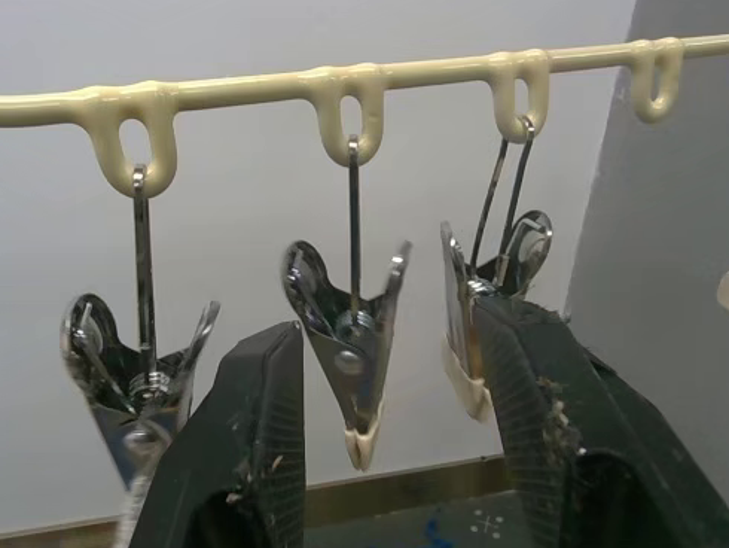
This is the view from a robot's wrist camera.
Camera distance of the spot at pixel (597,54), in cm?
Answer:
about 14.2 centimetres
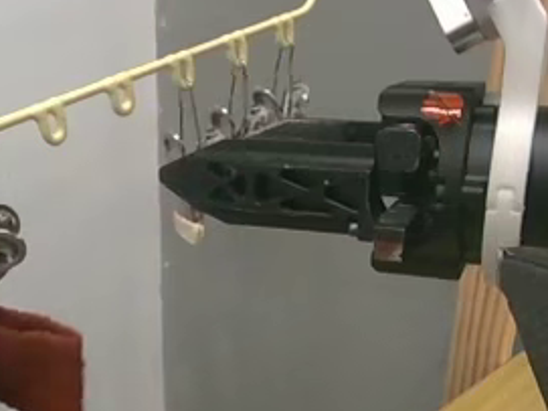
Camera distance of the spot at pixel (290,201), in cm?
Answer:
about 24.0 centimetres
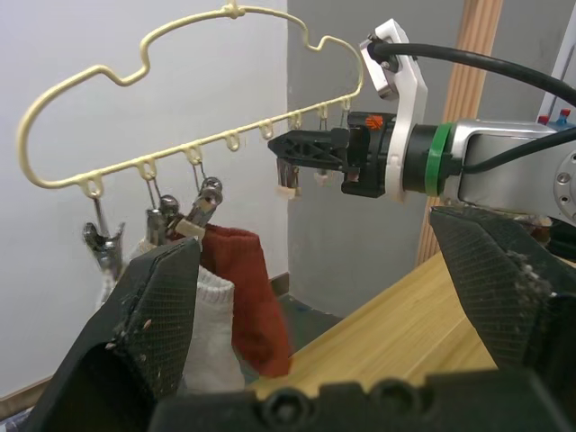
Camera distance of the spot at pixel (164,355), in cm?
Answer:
about 7.4 centimetres
